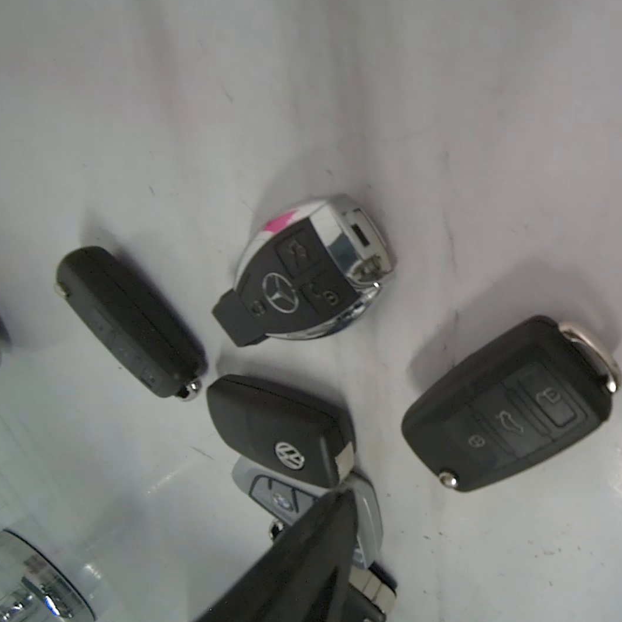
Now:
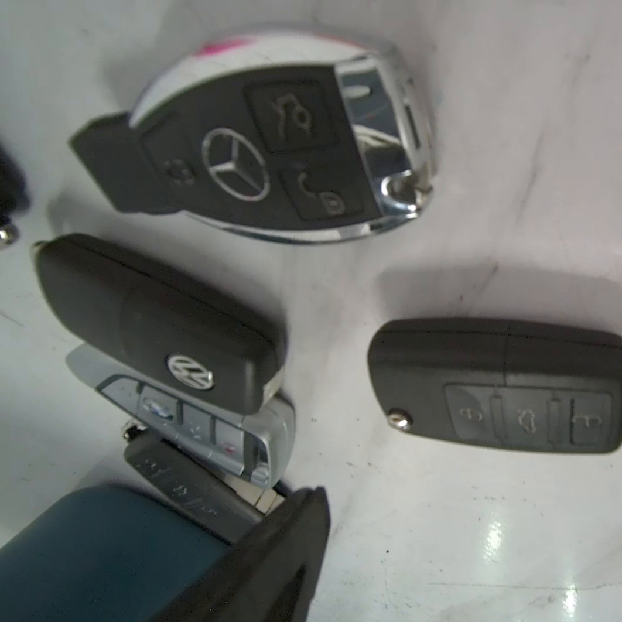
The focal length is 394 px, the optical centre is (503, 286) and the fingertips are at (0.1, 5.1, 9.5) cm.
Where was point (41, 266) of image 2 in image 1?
[209, 400]
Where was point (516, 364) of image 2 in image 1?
[475, 376]
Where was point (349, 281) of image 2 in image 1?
[374, 359]
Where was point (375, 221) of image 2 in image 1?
[357, 301]
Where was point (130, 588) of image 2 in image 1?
out of view
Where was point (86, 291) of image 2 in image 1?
[228, 409]
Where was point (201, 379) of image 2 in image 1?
[295, 459]
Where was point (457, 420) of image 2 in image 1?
[473, 453]
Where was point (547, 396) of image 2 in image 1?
[501, 389]
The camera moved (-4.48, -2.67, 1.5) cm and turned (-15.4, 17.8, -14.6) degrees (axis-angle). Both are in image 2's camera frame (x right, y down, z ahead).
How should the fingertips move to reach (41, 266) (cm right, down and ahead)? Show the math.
In image 1: (209, 400)
Lens distortion: small
Corrected for the turn = (209, 400) rotated by (15.4, -17.8, 14.6) degrees = (-53, 189)
Shift in x = -53 - 41 = -94 px
Pixels from centre = -53 - 503 = -556 px
Depth = (focal length * move right - pixels from centre * move ahead) / shift = (394 * (-4.48) - (-556) * 1.5) / (-94) = (-1765.12 - (-834)) / (-94) = -931.12 / (-94) = 9.9 cm
Right of the camera = (x - centre x) * depth / focal length = (41 - 503) * 9.9 / 394 = -11.6 cm
Down from the camera = (y - centre y) * depth / focal length = (266 - 286) * 9.9 / 394 = -0.5 cm
Offset = (right, down, depth) - fingertips = (-11.6, -0.5, 9.9) - (0.1, 5.1, 9.5) = (-11.7, -5.6, 0.4) cm
Between the fingers? no
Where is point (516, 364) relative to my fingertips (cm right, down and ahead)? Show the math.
In image 1: (475, 376)
Lens distortion: small
Corrected for the turn = (475, 376) rotated by (15.4, -17.8, 14.6) degrees = (338, 245)
Shift in x = 338 - 516 = -178 px
Pixels from centre = 338 - 503 = -165 px
Depth = (focal length * move right - pixels from centre * move ahead) / shift = (394 * (-4.48) - (-165) * 1.5) / (-178) = (-1765.12 - (-247.5)) / (-178) = -1517.62 / (-178) = 8.5 cm
Right of the camera = (x - centre x) * depth / focal length = (516 - 503) * 8.5 / 394 = 0.3 cm
Down from the camera = (y - centre y) * depth / focal length = (364 - 286) * 8.5 / 394 = 1.7 cm
Offset = (right, down, depth) - fingertips = (0.3, 1.7, 8.5) - (0.1, 5.1, 9.5) = (0.2, -3.4, -1.0) cm
Between the fingers? no
